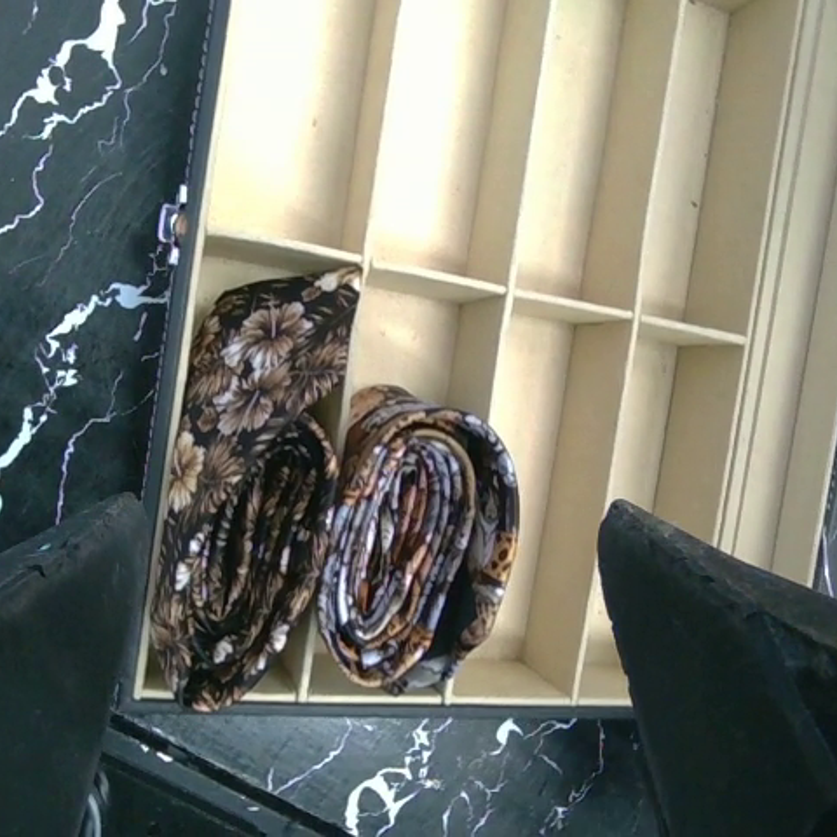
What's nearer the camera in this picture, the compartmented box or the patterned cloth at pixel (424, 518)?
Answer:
the patterned cloth
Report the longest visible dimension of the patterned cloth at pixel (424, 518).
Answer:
around 9.7 cm
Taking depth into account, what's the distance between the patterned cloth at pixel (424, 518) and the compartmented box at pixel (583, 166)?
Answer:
around 17.7 cm
